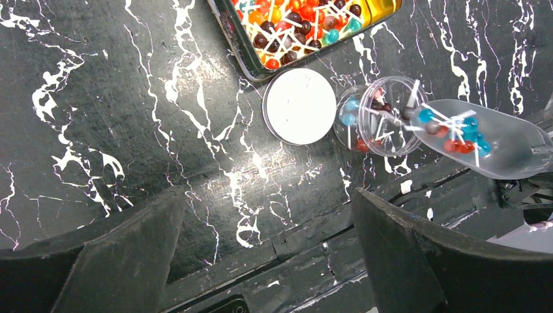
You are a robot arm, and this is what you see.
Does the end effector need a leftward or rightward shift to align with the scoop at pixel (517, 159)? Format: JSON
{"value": "right"}
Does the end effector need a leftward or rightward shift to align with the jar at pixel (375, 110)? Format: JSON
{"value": "right"}
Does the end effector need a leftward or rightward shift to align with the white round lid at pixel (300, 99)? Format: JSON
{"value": "right"}
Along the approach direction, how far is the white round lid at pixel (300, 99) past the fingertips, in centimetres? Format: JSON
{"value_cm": 16.3}
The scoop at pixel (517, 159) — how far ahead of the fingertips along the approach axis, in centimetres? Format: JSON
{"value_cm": 8.3}
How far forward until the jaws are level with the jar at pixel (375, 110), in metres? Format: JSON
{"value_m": 0.141}
